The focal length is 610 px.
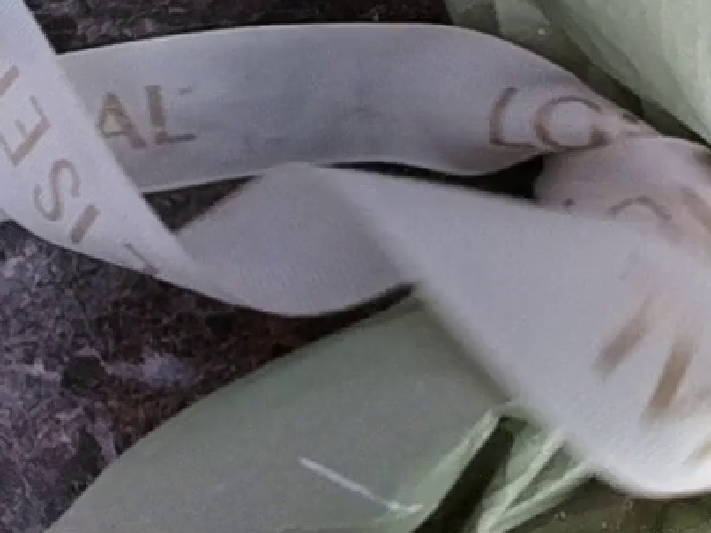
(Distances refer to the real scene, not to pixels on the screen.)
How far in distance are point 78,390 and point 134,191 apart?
0.038 metres

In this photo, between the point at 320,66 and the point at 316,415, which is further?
the point at 320,66

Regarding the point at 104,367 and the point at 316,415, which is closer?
the point at 316,415

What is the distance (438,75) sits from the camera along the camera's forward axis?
0.084m

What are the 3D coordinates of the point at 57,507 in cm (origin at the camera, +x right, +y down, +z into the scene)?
(-5.5, 4.4, 9.6)

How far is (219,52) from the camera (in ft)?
0.268

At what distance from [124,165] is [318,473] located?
1.99 inches

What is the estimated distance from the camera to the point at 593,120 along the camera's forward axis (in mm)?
78

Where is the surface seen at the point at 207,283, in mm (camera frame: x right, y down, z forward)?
(-20, 2, 82)

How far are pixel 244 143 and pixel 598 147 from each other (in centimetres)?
5.0

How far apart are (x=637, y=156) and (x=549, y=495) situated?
5.1 cm

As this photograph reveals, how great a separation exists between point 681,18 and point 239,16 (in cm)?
6.4

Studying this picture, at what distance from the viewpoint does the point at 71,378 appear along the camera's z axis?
9.2cm

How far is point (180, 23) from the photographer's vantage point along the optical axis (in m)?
0.085

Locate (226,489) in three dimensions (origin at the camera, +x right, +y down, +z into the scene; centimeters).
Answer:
(-1.5, 2.5, 6.3)

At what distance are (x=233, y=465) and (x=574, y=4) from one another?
0.073 meters

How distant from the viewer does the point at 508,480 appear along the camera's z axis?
3.07 inches

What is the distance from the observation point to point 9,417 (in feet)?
0.296

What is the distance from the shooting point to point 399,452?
6.3 centimetres

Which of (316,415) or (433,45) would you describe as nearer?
(316,415)

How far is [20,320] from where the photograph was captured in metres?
0.088
